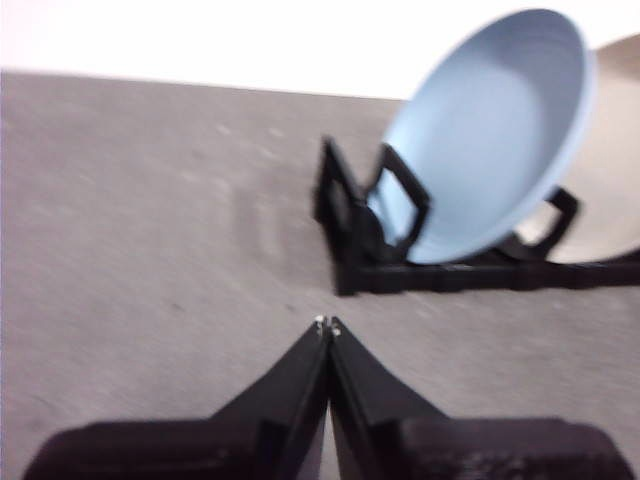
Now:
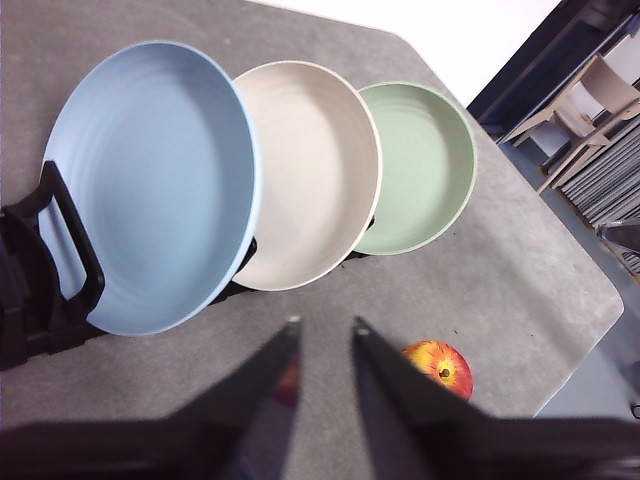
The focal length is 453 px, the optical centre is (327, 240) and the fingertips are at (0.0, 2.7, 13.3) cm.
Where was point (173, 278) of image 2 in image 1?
[488, 213]
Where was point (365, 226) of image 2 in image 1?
out of view
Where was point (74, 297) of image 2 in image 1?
[397, 244]
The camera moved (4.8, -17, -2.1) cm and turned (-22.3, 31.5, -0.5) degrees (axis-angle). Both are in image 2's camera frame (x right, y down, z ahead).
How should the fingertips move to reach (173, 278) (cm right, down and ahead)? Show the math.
Match in image 1: (488, 213)
Lens distortion: small
Corrected for the turn = (488, 213) rotated by (22.3, -31.5, 0.5) degrees = (232, 23)
Disparity in y = 23 - 278 = -255 px
Pixels from centre = 23 - 240 = -217 px
Depth = (focal length * move down - pixels from centre * move ahead) / disparity = (453 * (-17) - (-217) * (-2.1)) / (-255) = (-7701 - 455.7) / (-255) = -8156.7 / (-255) = 32.0 cm
Right of the camera = (x - centre x) * depth / focal length = (173 - 327) * 32.0 / 453 = -10.9 cm
Down from the camera = (y - centre y) * depth / focal length = (278 - 240) * 32.0 / 453 = 2.7 cm
From the fingertips = (right, down, depth) - fingertips = (-10.9, 2.7, 32.0) - (0.0, 2.7, 13.3) = (-10.9, 0.0, 18.7) cm
Between the fingers? no
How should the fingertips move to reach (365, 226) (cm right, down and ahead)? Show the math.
Match in image 1: out of view, so can't triangulate
Depth ~ 35.5 cm
Right of the camera = (x - centre x) * depth / focal length = (365 - 327) * 35.5 / 453 = 3.0 cm
Down from the camera = (y - centre y) * depth / focal length = (226 - 240) * 35.5 / 453 = -1.1 cm
From the fingertips = (right, down, depth) - fingertips = (3.0, -1.1, 35.5) - (0.0, 2.7, 13.3) = (3.0, -3.8, 22.2) cm
Between the fingers? no
